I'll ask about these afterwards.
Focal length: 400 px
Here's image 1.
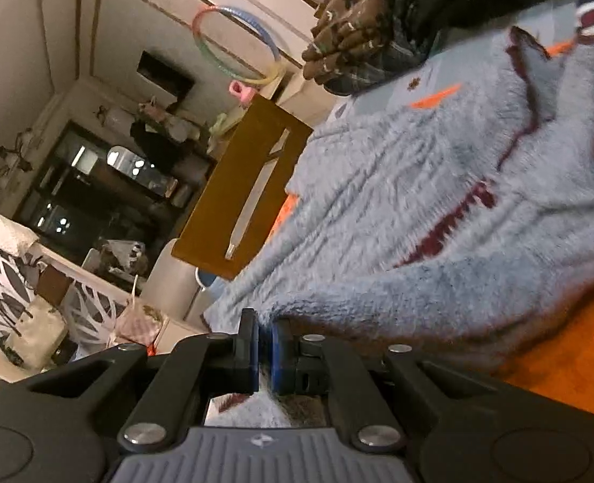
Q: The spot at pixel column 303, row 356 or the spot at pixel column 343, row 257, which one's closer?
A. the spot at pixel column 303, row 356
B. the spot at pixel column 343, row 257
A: A
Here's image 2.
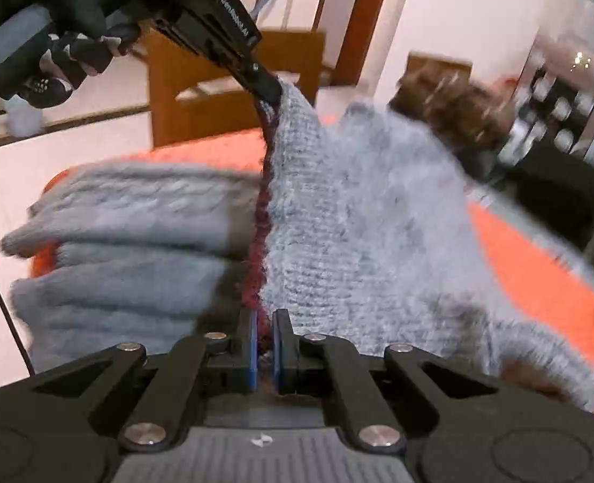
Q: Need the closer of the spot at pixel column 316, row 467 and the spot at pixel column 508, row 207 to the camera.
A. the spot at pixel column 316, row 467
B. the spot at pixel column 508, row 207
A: A
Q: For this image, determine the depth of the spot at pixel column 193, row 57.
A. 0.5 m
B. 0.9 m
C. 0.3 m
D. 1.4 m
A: A
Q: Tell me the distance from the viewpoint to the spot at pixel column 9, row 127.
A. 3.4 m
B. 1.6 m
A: B
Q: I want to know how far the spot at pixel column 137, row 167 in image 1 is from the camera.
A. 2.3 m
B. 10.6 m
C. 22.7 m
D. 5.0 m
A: D
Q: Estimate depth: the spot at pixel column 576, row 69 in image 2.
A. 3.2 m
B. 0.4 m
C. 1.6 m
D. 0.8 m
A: D
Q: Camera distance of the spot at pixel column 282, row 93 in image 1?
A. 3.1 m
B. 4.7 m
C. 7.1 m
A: A
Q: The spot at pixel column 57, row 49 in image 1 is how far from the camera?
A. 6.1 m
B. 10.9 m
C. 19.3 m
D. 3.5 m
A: D
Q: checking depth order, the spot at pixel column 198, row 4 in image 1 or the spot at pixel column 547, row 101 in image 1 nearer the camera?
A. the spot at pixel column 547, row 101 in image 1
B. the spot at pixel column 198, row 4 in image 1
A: A
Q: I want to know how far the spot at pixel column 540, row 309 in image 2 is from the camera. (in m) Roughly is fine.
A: 0.4 m
